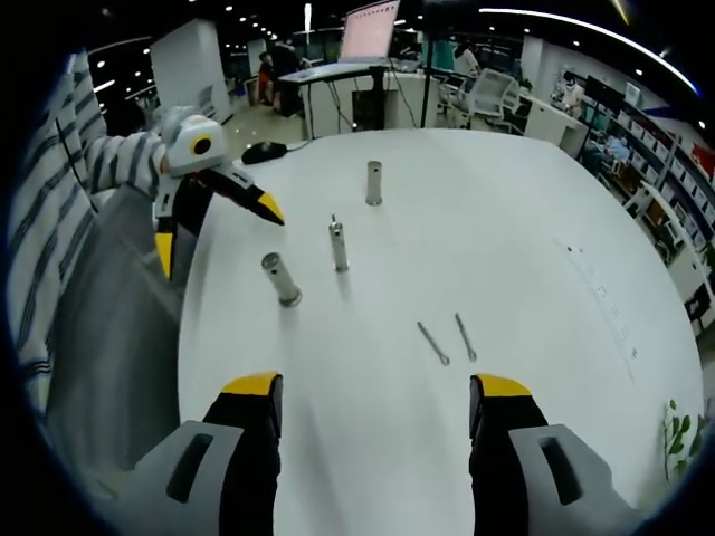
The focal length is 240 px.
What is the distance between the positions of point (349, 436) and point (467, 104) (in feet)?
8.020

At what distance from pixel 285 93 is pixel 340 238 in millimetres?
3720

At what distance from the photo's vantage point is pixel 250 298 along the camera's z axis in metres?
0.245

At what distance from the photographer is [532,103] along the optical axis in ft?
6.179

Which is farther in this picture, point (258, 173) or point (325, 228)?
point (258, 173)

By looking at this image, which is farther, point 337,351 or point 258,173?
point 258,173

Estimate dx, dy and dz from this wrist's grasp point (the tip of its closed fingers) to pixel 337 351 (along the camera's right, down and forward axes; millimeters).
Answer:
(-33, 11, 87)

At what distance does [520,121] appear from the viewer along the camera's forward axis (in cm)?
231.5

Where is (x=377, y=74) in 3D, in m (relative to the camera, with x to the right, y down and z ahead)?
(0.028, -0.684, 0.601)

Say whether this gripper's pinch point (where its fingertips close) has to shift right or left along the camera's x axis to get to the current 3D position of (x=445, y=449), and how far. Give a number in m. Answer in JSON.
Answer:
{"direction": "right", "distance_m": 0.062}

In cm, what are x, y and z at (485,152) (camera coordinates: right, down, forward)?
(28.9, -30.0, 48.1)

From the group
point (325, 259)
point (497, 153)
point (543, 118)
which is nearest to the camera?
point (325, 259)

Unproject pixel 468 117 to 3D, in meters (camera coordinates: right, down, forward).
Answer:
(1.020, -1.590, 1.883)

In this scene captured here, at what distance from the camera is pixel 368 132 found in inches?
20.62

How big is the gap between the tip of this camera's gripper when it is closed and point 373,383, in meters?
0.077

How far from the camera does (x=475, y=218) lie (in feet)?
1.062

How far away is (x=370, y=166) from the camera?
0.955ft

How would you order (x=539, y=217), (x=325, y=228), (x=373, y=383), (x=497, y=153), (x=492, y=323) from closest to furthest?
(x=373, y=383), (x=492, y=323), (x=325, y=228), (x=539, y=217), (x=497, y=153)

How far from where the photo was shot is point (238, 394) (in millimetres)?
76

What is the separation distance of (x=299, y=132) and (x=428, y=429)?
2861mm

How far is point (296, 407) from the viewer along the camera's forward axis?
0.179m

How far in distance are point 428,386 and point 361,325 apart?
0.087m

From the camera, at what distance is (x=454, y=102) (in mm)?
1793

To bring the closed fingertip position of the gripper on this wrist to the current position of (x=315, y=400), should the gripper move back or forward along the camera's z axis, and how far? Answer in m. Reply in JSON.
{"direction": "forward", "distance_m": 0.058}

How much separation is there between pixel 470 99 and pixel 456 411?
2.362 meters
